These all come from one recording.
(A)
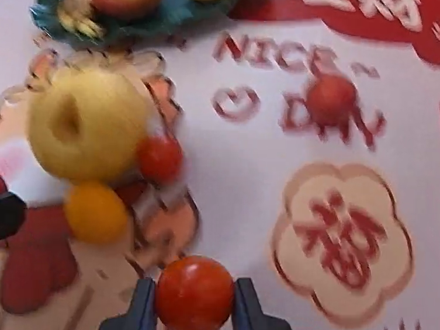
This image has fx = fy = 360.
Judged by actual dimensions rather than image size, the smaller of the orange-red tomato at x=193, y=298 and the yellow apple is the orange-red tomato.
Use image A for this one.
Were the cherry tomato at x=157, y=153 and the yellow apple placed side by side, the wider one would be the yellow apple.
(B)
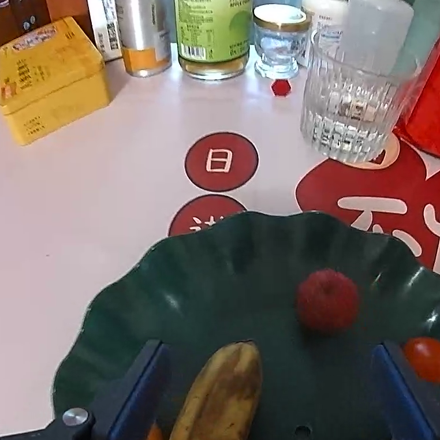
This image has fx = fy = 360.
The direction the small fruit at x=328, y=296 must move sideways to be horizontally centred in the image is left.
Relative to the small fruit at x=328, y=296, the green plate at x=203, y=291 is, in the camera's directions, 6.6 centimetres to the left, 0.2 centimetres up and 1.1 centimetres forward.
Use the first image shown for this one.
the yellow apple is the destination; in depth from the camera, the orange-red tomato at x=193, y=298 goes farther
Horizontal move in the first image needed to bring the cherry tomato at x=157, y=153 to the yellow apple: left.
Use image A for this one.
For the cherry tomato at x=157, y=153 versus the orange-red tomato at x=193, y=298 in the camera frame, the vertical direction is up.
